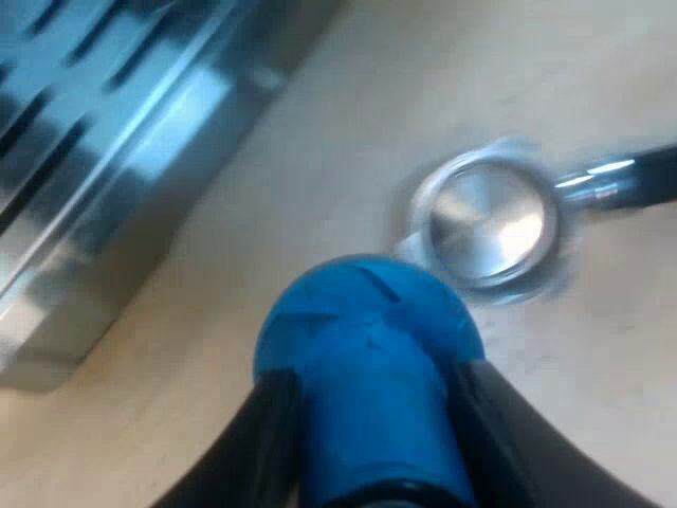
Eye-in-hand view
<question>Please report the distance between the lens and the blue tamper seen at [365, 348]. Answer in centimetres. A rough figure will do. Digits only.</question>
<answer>11</answer>
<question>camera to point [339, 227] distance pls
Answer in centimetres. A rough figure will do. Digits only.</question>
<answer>26</answer>
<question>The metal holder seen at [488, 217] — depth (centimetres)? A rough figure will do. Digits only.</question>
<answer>26</answer>
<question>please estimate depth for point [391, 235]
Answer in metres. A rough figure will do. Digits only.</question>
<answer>0.26</answer>
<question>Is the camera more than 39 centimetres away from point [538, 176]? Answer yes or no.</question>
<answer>no</answer>
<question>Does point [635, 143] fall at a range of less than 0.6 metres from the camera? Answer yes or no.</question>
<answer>yes</answer>
